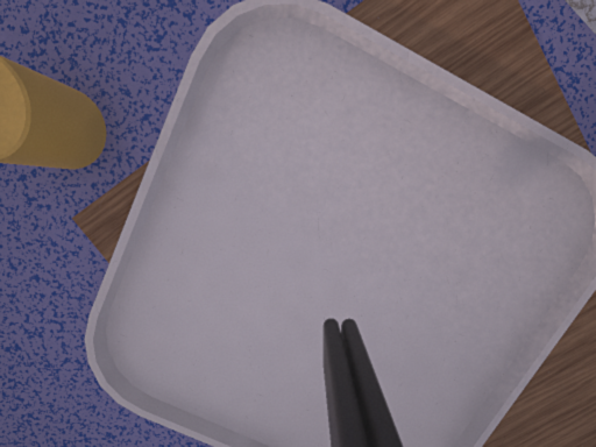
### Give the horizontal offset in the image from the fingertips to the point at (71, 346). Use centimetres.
17 centimetres to the left to line up with the point at (71, 346).

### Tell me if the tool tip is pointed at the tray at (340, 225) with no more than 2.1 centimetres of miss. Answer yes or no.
No

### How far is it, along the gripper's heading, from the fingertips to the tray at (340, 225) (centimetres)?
Estimated 6 centimetres.

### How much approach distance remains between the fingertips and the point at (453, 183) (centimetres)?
That'd be 6 centimetres.

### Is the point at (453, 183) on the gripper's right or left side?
Easy: right.

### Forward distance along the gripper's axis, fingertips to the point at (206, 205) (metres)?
0.06 metres in the pointing direction.

